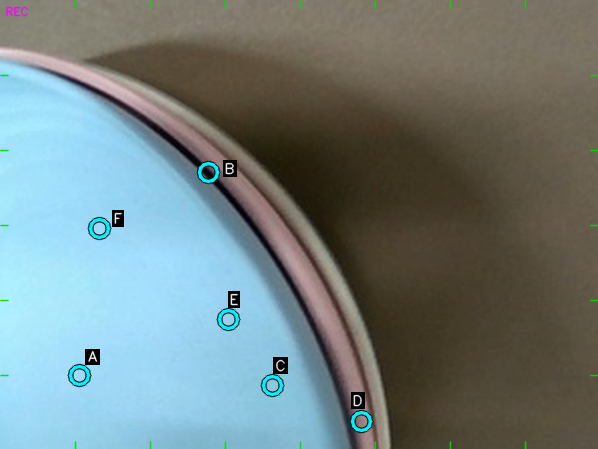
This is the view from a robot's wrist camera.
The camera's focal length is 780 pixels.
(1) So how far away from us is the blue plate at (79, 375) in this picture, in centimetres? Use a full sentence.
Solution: Measured from the camera, the blue plate at (79, 375) is 19.9cm away.
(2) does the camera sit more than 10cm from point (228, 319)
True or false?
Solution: True.
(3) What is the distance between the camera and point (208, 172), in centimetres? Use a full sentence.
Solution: Point (208, 172) is at a depth of 15.3cm.
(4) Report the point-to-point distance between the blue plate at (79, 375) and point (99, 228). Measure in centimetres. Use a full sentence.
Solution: The distance of the blue plate at (79, 375) from point (99, 228) is about 4.2cm.
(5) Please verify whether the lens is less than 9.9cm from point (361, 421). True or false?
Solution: False.
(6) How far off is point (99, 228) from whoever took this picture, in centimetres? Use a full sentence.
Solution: From the lens, point (99, 228) is about 18.1cm away.
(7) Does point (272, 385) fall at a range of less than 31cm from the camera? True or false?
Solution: True.
